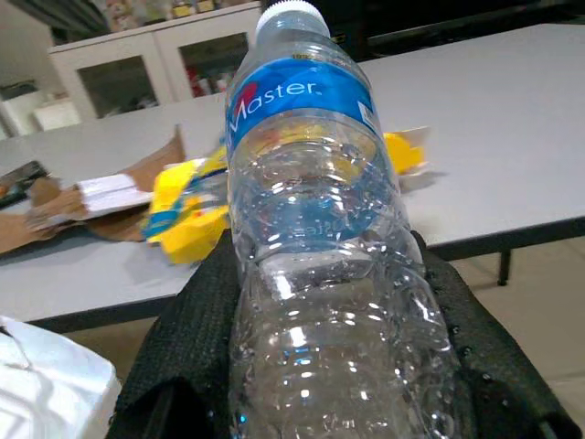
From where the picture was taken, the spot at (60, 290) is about 10in away.
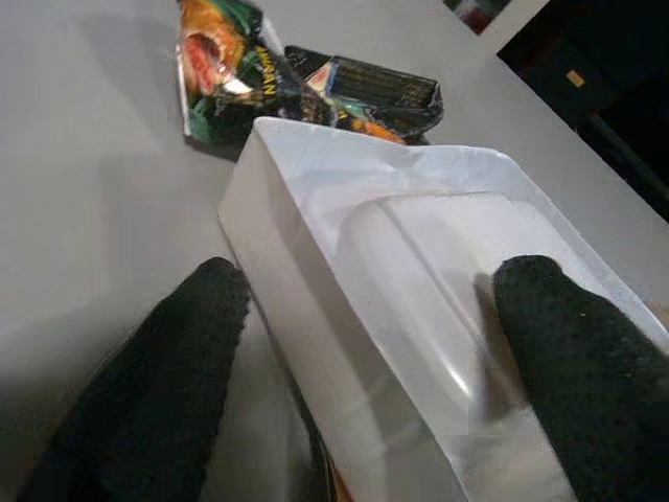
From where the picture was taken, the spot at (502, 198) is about 6in away.
